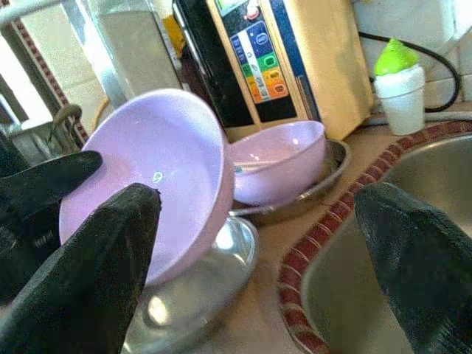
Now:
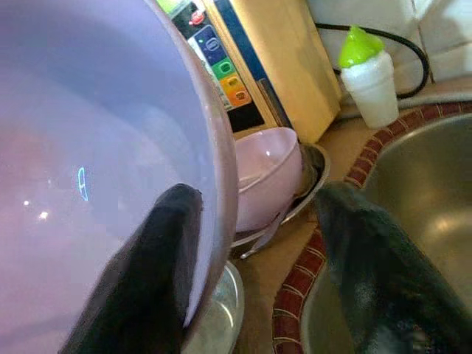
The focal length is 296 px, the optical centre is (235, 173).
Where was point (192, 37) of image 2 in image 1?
[244, 31]
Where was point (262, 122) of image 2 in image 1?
[295, 115]
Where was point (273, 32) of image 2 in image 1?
[318, 34]
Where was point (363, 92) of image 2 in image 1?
[392, 100]
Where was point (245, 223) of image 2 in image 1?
[267, 195]
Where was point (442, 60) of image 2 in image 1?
out of view
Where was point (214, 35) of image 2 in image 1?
[264, 31]
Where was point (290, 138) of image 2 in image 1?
[317, 130]
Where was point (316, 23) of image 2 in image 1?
[360, 32]
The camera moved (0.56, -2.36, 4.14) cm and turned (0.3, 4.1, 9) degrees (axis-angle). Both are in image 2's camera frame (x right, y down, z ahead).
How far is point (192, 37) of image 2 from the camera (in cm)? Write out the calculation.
Same point in image 1: (244, 31)
Lens distortion: small
Without the rotation = (244, 31) rotated by (-0.3, -4.1, -9) degrees = (201, 34)
Shift in x = 201 - 192 = 9 px, too small to triangulate
Estimated depth ~ 35.2 cm
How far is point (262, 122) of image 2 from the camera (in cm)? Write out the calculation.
Same point in image 1: (295, 115)
Lens distortion: small
Without the rotation = (295, 115) rotated by (-0.3, -4.1, -9) degrees = (264, 110)
Shift in y = 110 - 122 = -12 px
Pixels from centre = 110 - 173 = -63 px
Depth = (focal length * move down - pixels from centre * move ahead) / shift = (296 * (-2.36) - (-63) * 4.14) / (-12) = (-698.56 - (-260.82)) / (-12) = -437.74 / (-12) = 36.5 cm
